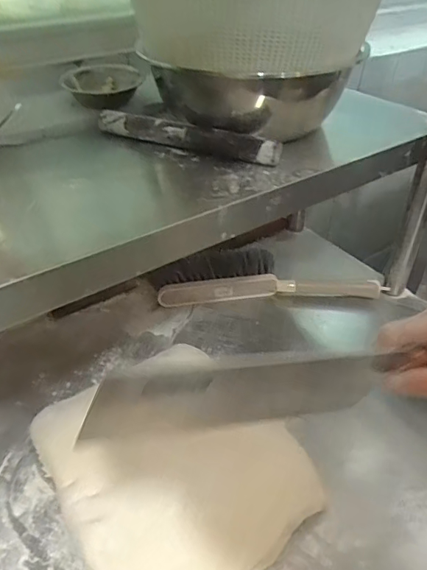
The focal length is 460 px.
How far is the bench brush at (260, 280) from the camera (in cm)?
77.8
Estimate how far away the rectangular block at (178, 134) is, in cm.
55.3
